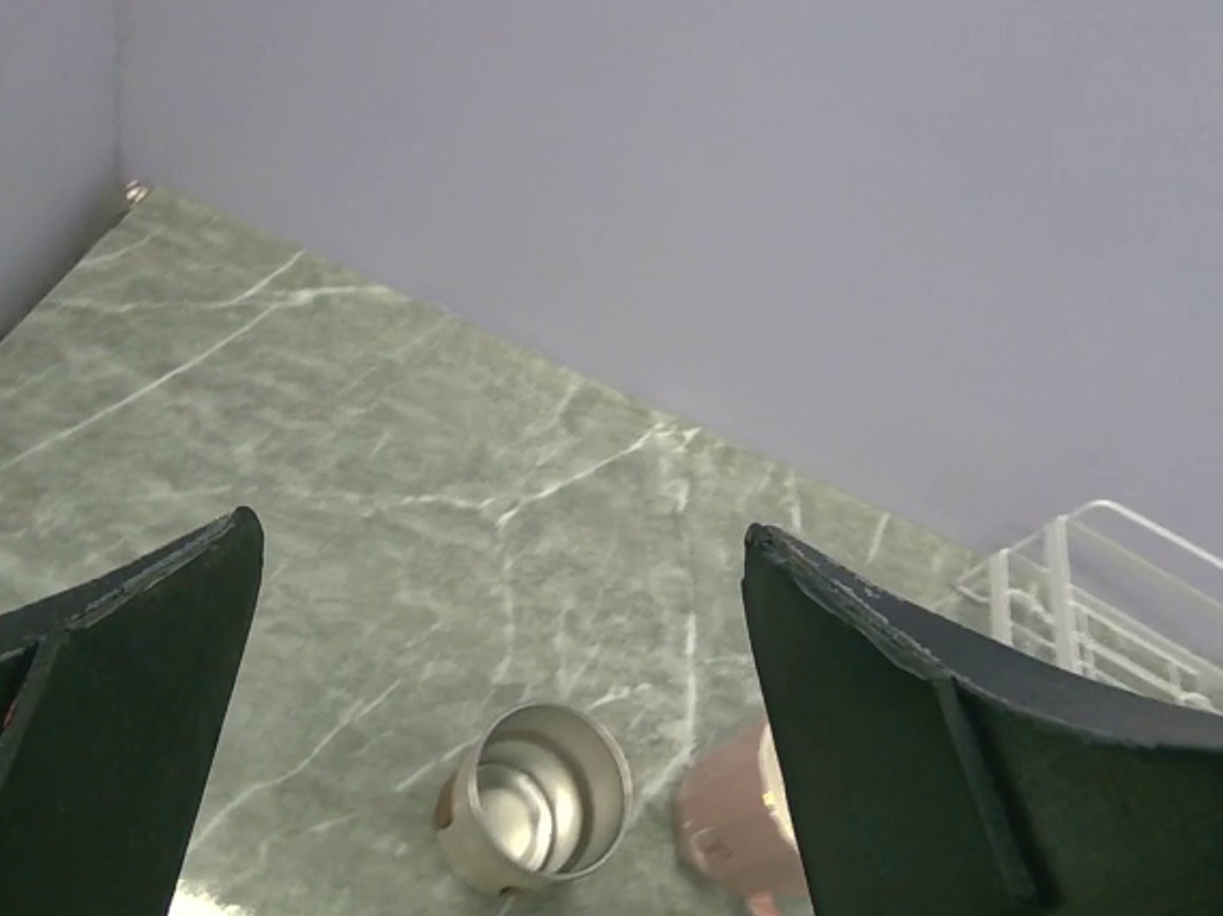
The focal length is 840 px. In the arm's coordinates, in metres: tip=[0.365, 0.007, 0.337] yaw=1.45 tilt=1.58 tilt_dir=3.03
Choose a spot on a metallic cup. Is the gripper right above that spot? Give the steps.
Metallic cup: pixel (533, 809)
Where the gripper would land: (259, 898)
Error right in the image ≈ 0.131 m
Error up in the image ≈ 0.054 m
Image right, in the arm's axes = (cos(yaw), sin(yaw)) = (cos(1.45), sin(1.45)) = (0.121, 0.993)
Image up, in the arm's axes = (-sin(yaw), cos(yaw)) = (-0.993, 0.121)
Move = error right × image right + error up × image up = 0.131 × (0.121, 0.993) + 0.054 × (-0.993, 0.121) = (-0.038, 0.137) m
New position = tip + move = (0.365, 0.007) + (-0.038, 0.137) = (0.327, 0.144) m
Length of the move = √((-0.038)² + 0.137²) = 0.142 m
Lined up (within 0.02 m)? 0.142 ≥ 0.02, so no
